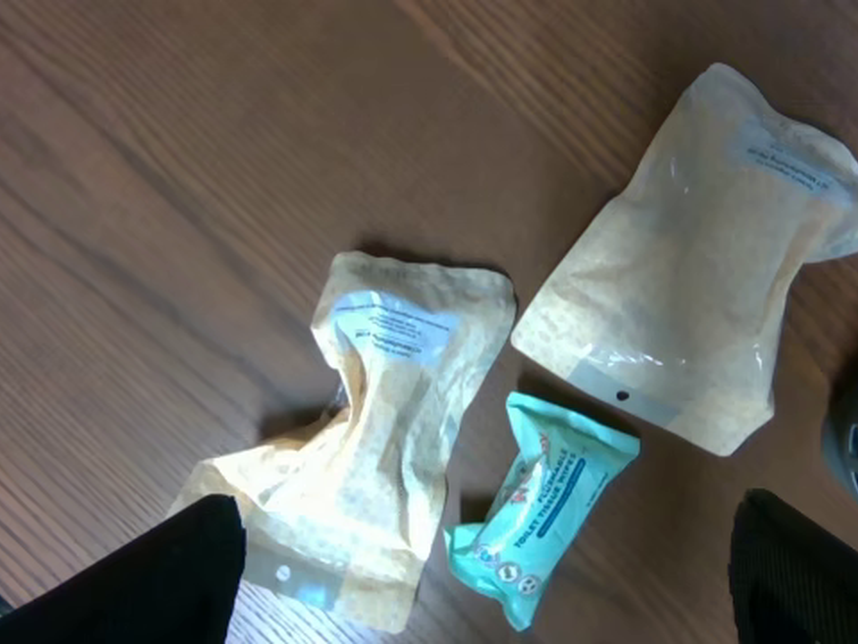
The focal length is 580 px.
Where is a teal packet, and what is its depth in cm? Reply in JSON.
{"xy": [506, 551], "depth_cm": 32.2}
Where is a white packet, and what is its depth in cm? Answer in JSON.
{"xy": [748, 199], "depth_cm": 32.4}
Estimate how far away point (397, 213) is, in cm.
37.2
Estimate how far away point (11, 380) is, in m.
0.372
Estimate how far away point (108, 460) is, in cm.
37.0
